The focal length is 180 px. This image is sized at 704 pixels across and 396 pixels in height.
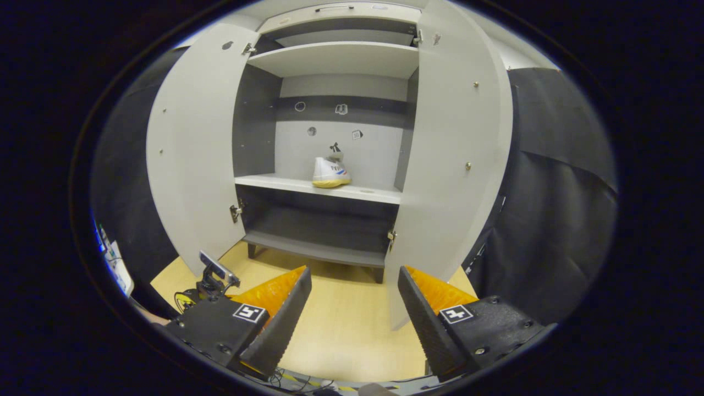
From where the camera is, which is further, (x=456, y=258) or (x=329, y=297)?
(x=329, y=297)

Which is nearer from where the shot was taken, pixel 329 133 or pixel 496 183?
pixel 496 183

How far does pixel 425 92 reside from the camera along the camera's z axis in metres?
0.239

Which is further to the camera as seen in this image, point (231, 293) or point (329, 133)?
point (329, 133)

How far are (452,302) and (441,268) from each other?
93mm

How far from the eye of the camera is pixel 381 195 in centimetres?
39.7

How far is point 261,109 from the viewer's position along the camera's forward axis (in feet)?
1.501

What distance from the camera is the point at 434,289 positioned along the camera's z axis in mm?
101

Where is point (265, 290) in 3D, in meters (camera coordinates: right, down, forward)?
(-0.061, 0.069, 0.097)

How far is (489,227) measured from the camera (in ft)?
2.938

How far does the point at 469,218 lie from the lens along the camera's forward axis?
13.0 centimetres

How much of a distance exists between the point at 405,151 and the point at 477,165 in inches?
15.60

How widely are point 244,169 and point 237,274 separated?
1.289ft

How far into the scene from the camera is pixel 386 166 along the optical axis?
61.3 centimetres

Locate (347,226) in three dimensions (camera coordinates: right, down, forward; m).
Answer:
(-0.021, 0.096, 0.612)

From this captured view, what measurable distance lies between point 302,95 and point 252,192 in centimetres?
44.2

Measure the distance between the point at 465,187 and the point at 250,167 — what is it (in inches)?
22.69

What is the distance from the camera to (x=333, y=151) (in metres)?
0.610

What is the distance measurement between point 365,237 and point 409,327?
34.8cm

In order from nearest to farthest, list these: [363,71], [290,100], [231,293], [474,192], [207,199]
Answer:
[474,192] < [207,199] < [231,293] < [363,71] < [290,100]

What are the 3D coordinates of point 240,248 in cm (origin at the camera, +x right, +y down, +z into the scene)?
(-45.5, 20.8, 57.6)

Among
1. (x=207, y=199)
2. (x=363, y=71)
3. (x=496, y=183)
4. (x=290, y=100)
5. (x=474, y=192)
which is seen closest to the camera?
(x=496, y=183)

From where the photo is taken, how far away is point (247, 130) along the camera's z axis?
427mm
